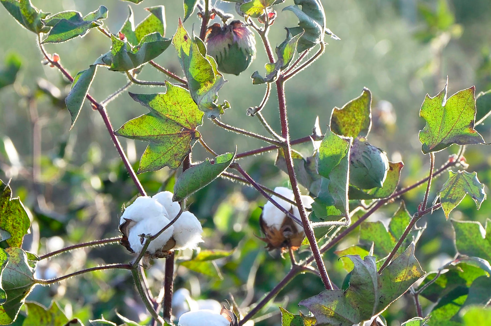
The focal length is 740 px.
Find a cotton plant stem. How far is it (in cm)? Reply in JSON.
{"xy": [105, 120], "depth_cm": 63.5}
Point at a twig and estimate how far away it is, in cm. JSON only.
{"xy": [83, 272], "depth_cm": 56.3}
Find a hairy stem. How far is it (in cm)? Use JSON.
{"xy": [295, 185], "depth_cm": 55.6}
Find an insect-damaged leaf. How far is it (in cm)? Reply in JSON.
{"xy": [200, 72], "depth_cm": 53.3}
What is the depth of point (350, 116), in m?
0.664
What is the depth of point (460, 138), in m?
0.572
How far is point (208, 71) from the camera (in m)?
0.533
